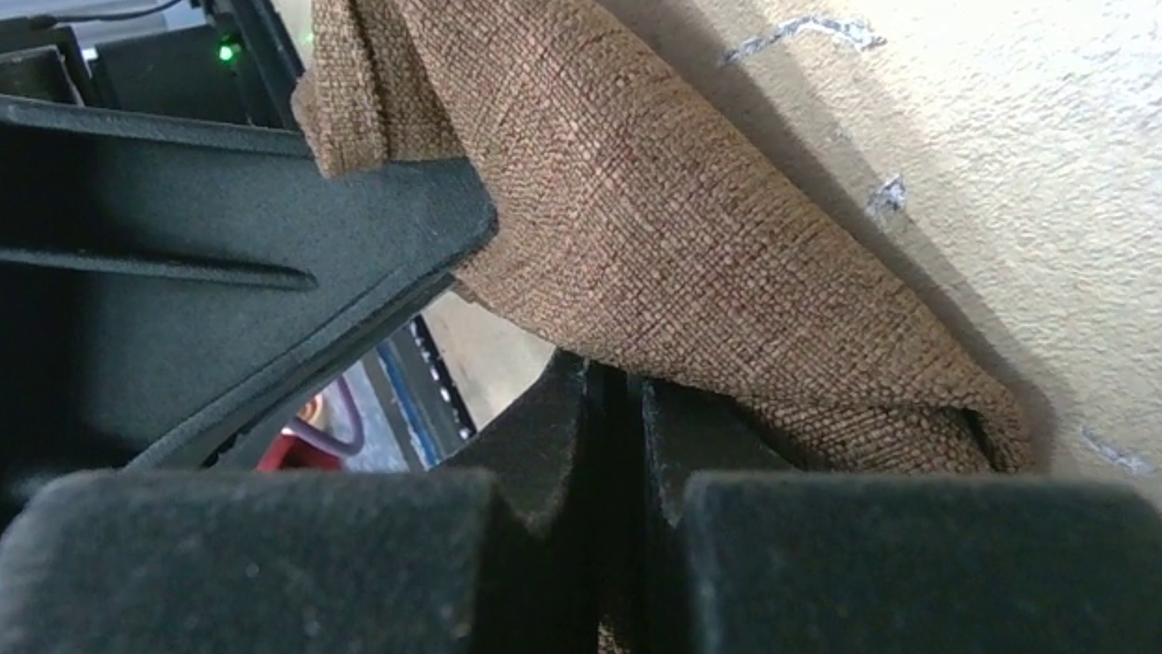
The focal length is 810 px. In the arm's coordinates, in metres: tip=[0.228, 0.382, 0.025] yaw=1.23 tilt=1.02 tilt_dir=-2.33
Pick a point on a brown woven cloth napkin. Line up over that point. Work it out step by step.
Brown woven cloth napkin: at (662, 259)
Spot straight below the gripper: (670, 305)
Error right in the image ~ 0.034 m
Error up in the image ~ 0.039 m
Image right, in the arm's axes = (cos(yaw), sin(yaw)) = (cos(1.23), sin(1.23)) = (0.334, 0.942)
Image up, in the arm's axes = (-sin(yaw), cos(yaw)) = (-0.942, 0.334)
Move = error right * image right + error up * image up = 0.034 * (0.334, 0.942) + 0.039 * (-0.942, 0.334) = (-0.025, 0.045) m
New position = tip + move = (0.228, 0.382) + (-0.025, 0.045) = (0.203, 0.427) m
Distance to move = sqrt((-0.025)**2 + 0.045**2) = 0.051 m
Already lined up (within 0.02 m)? 0.051 >= 0.02, so no
